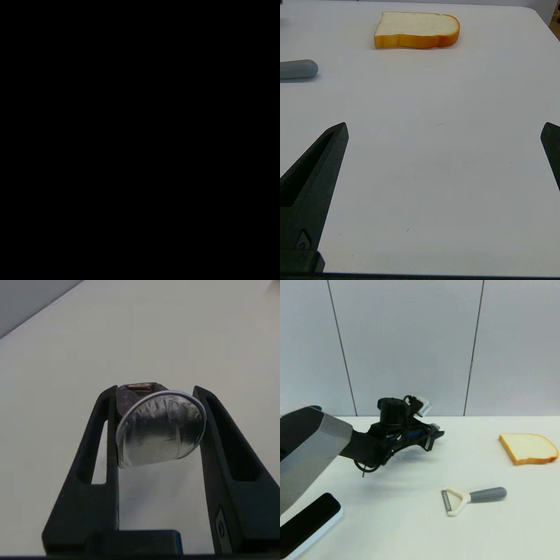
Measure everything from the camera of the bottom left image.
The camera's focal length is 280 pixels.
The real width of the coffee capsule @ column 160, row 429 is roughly 3.2 centimetres.
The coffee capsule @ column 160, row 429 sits 9.8 centimetres from the camera.
